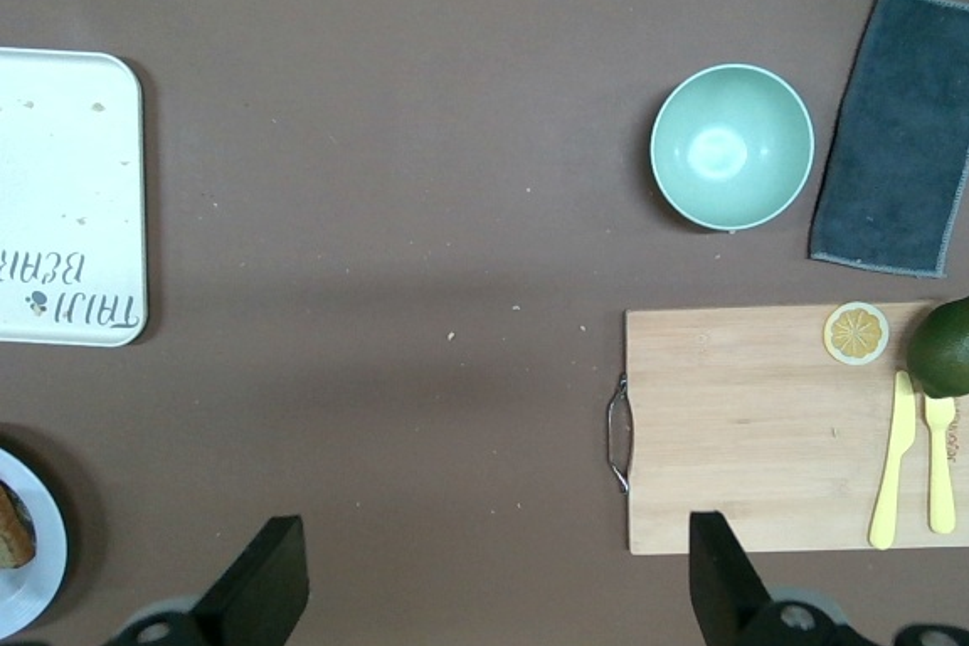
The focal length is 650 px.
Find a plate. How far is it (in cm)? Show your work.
Location: (73, 212)
Edges: (73, 52), (73, 344)
Size in pixels = 344 - 52 = 292 px
True size: about 26.5 cm
Depth = focal length * true size / size in pixels = 650 * 26.5 / 292 = 59.0 cm
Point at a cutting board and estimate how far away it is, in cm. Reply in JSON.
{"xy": [757, 428], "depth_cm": 59.7}
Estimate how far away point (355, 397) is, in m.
0.612
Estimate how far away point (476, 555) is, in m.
0.631
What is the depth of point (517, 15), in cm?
56.3
